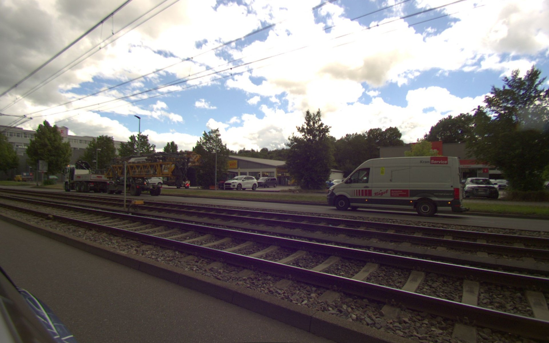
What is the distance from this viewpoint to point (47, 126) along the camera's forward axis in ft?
175

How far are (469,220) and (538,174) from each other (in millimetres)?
11842

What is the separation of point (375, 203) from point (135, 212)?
10.1 meters

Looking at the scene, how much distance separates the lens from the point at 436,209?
11.8 meters

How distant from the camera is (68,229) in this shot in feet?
24.3

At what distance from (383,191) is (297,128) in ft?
49.6

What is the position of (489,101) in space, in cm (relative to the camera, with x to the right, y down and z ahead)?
(1503, -460, 1959)

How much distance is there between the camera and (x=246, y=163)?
2629 inches

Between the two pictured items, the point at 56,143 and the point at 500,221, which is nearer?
the point at 500,221

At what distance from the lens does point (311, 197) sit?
2075cm

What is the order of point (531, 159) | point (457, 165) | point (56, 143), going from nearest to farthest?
1. point (457, 165)
2. point (531, 159)
3. point (56, 143)

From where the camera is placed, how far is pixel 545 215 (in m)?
11.9

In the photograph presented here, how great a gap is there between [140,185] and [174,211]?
16.6 m

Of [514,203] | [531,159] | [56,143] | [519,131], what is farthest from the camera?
[56,143]

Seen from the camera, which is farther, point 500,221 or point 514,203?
point 514,203

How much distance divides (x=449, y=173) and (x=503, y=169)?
10818 millimetres

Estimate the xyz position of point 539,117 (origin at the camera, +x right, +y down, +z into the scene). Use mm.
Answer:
(15733, -3048, 16692)

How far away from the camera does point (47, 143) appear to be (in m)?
51.4

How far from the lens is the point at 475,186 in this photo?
10936mm

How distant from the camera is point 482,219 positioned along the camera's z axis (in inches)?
438

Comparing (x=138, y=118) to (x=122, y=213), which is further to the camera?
(x=138, y=118)

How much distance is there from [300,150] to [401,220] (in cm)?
1603

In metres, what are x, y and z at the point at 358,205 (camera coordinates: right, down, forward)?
(4.13, 1.61, 13.36)
